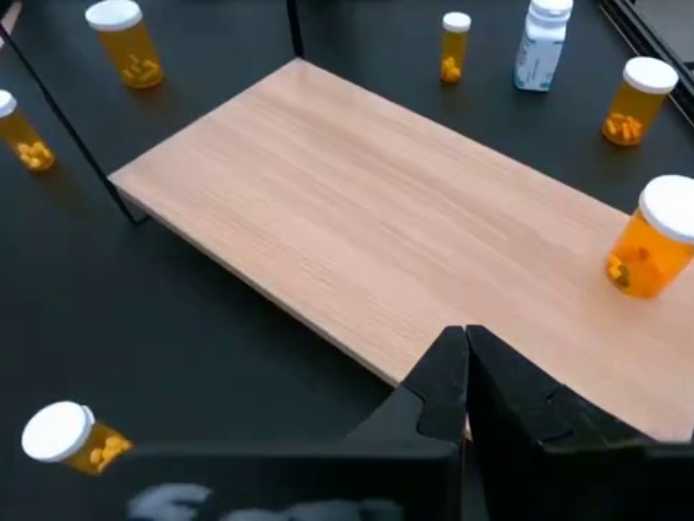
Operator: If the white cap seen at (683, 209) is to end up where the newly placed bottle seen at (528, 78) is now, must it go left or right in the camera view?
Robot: left
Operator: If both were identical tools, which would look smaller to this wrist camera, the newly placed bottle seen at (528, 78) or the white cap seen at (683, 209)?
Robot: the newly placed bottle
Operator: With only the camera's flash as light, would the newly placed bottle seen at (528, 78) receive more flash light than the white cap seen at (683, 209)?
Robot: no
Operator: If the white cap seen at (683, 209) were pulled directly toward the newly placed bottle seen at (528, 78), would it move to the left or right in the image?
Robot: left
